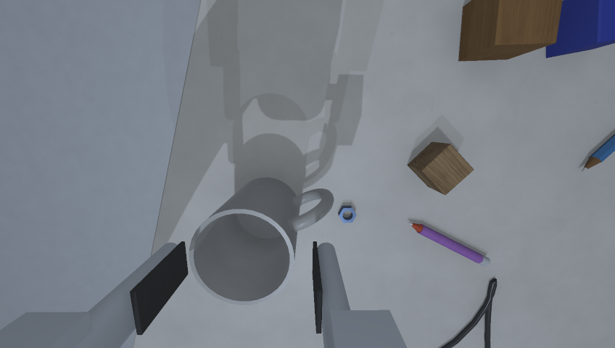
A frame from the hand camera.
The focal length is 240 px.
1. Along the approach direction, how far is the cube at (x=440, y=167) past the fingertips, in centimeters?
Roughly 7.6 cm.
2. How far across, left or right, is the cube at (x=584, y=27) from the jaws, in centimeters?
Right: 25.8 cm.
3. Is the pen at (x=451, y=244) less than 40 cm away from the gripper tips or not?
Yes.
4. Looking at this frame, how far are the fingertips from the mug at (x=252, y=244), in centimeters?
Roughly 10.0 cm.
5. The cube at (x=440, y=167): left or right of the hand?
Right.
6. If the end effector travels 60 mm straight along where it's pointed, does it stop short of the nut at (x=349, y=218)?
Yes.
